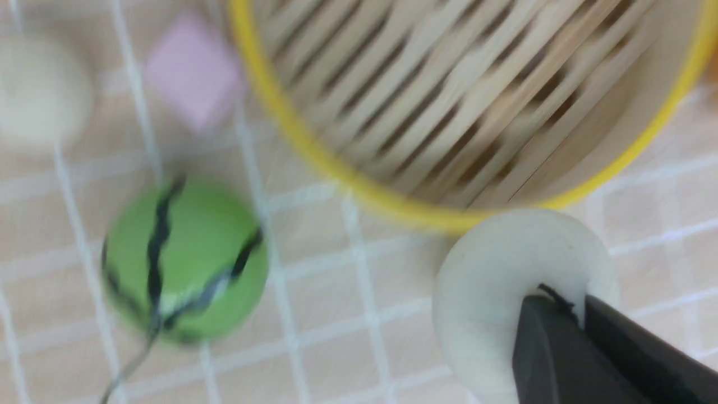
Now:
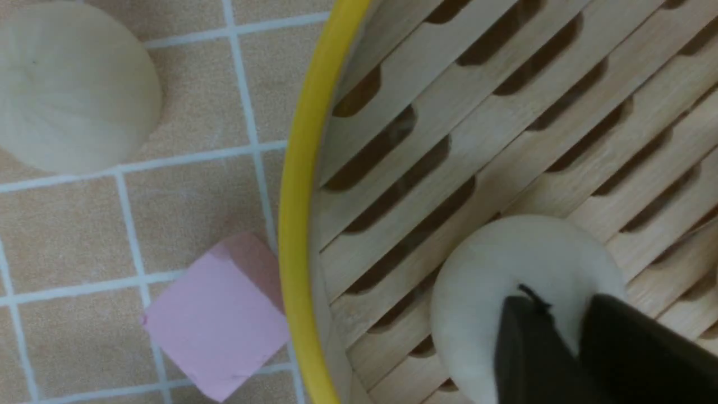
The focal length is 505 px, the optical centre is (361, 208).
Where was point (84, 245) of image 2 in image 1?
[90, 66]
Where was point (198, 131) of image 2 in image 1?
out of view
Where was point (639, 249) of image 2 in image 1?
[440, 26]
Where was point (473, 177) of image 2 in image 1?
out of view
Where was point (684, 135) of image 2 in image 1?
out of view
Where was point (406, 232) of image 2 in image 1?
[303, 23]
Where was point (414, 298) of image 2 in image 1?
[312, 67]
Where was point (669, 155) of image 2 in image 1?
out of view
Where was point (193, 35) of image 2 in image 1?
out of view
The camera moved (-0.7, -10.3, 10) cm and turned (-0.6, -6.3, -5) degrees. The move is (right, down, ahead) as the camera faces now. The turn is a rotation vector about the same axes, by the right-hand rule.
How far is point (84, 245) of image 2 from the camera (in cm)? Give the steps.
Match in image 1: (90, 66)
Lens distortion: small
Without the rotation = (90, 66) rotated by (0.6, 6.3, 5) degrees = (170, 48)
Parallax in y = 48 - 245 = -197 px
Pixels from centre = 48 - 208 = -160 px
Depth = (focal length * move down - pixels from centre * move ahead) / parallax = (505 * (-10.3) - (-160) * 10) / (-197) = (-5201.5 - (-1600)) / (-197) = -3601.5 / (-197) = 18.3 cm
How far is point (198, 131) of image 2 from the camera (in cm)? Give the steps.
Match in image 1: out of view, so can't triangulate
Depth ~ 17.9 cm
